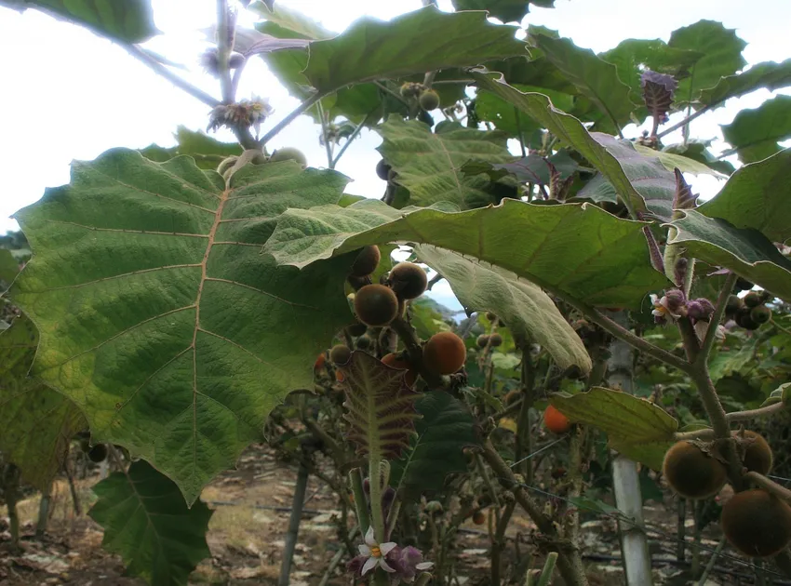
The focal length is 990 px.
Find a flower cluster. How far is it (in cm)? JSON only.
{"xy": [240, 114], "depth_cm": 94.0}
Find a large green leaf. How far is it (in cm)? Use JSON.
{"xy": [490, 238], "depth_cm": 70.7}
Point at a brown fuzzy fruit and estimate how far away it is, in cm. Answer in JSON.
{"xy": [693, 471], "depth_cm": 74.1}
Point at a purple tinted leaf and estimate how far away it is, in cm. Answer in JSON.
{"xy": [378, 406], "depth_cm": 73.0}
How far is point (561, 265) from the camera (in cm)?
73.2
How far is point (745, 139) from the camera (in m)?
1.273
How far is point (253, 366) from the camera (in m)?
0.719
